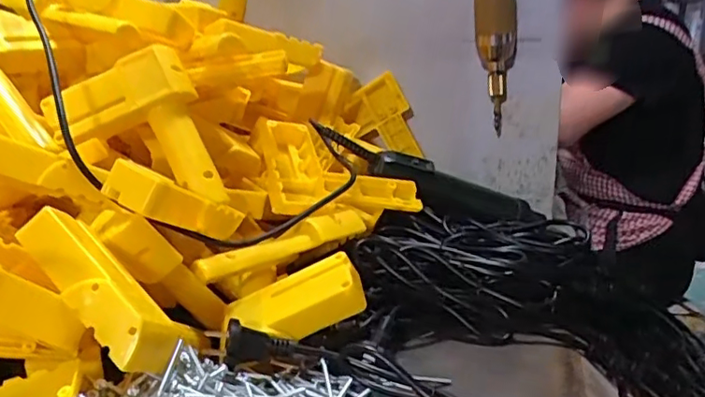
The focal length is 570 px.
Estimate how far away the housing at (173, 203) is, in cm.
42.5
